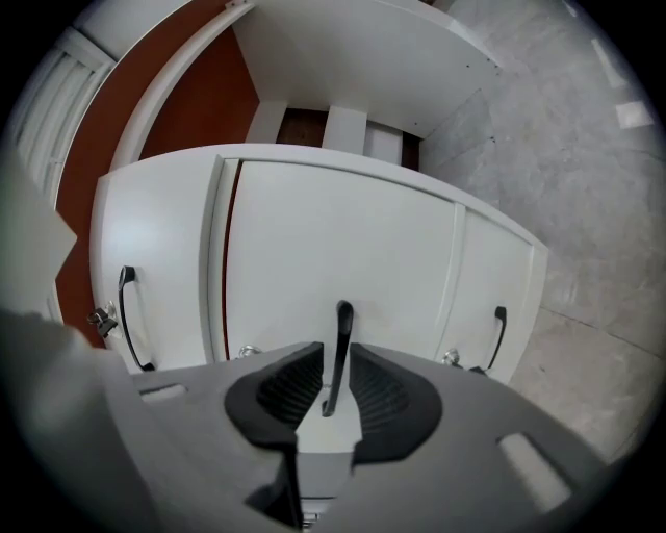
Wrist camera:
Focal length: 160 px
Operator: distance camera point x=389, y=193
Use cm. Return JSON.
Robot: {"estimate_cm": 10.5}
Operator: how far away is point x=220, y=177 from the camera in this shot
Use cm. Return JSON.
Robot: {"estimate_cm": 9.0}
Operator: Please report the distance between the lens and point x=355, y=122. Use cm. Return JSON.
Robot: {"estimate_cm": 48.8}
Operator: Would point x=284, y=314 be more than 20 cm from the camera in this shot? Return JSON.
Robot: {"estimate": false}
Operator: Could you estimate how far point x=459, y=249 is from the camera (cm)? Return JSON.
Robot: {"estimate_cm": 11.7}
